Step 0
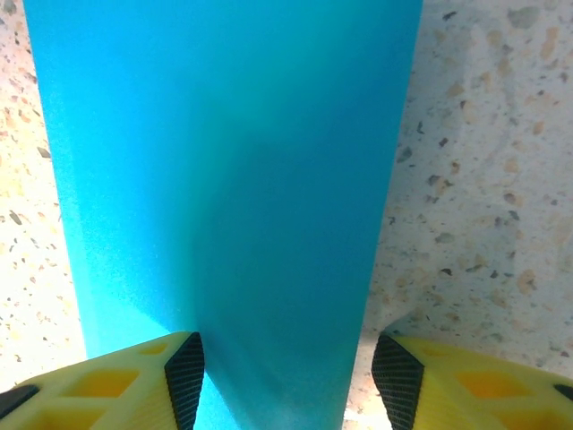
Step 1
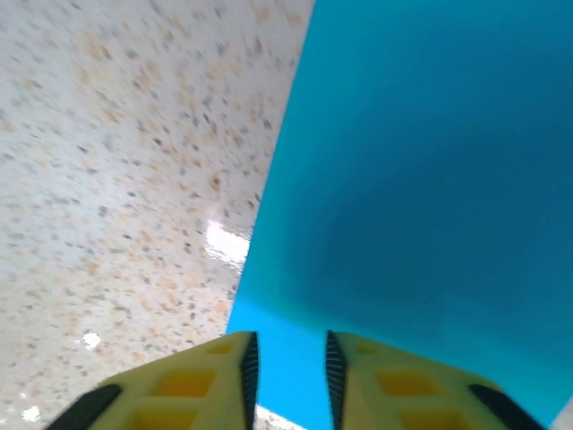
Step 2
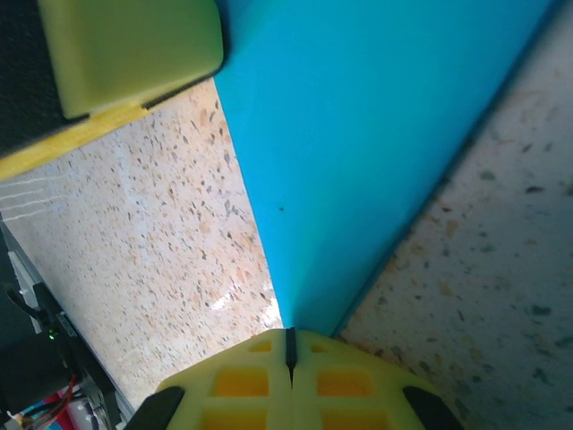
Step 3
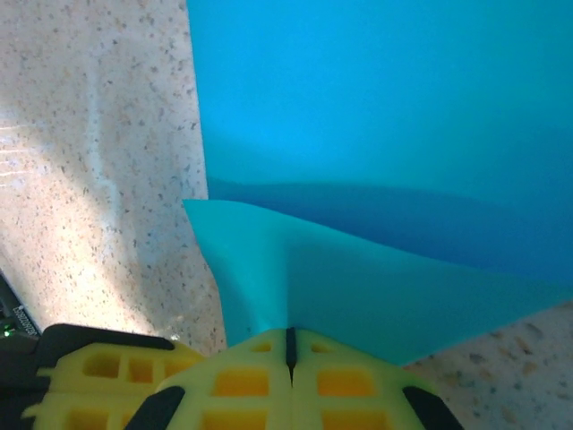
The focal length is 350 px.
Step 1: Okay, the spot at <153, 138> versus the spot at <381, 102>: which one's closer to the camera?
spot at <381, 102>

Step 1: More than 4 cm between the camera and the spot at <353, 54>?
yes

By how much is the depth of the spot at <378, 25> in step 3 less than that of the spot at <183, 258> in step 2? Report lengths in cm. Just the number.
6.9

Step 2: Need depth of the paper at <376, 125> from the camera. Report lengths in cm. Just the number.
6.2

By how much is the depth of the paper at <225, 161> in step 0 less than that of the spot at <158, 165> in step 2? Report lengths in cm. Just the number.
4.5

